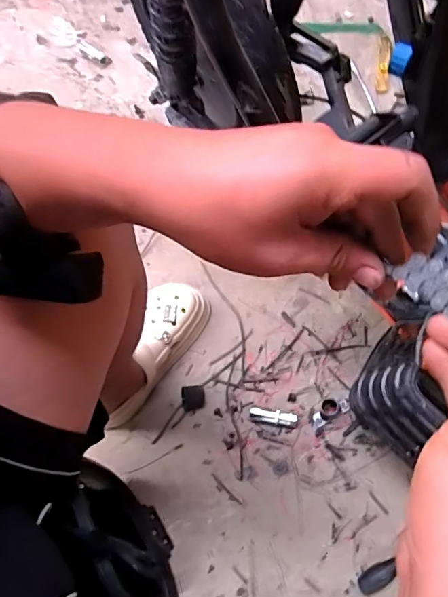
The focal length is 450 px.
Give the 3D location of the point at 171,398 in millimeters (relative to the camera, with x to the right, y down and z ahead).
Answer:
(-88, 179, 818)

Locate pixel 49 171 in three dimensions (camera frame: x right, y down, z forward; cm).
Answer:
(-8.3, -6.2, 24.1)

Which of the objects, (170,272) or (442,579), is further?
(170,272)

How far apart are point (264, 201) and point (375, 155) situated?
0.172ft

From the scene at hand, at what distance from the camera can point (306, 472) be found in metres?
0.728

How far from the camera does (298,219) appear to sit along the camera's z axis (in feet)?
0.682

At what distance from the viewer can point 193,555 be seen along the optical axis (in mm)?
714

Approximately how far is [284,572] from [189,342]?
40.6 centimetres

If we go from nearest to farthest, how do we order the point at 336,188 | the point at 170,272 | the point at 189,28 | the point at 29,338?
the point at 336,188 → the point at 29,338 → the point at 189,28 → the point at 170,272

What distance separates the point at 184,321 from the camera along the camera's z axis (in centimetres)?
80.5

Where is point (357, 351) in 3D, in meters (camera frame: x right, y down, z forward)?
(0.239, 0.096, 0.780)

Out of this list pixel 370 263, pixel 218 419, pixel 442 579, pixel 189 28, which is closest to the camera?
pixel 442 579

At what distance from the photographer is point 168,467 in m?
0.773

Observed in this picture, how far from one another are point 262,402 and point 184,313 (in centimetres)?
20.6

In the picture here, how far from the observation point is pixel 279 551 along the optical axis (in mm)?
697

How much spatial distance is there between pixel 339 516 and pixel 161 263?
0.550 m

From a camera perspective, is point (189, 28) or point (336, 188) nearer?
point (336, 188)

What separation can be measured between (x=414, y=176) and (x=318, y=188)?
4.3 centimetres

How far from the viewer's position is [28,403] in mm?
376

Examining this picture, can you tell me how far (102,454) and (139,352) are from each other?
197 mm

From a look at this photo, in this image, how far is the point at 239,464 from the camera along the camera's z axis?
2.469 feet

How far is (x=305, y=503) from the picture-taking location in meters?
0.712

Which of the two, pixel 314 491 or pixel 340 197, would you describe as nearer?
pixel 340 197
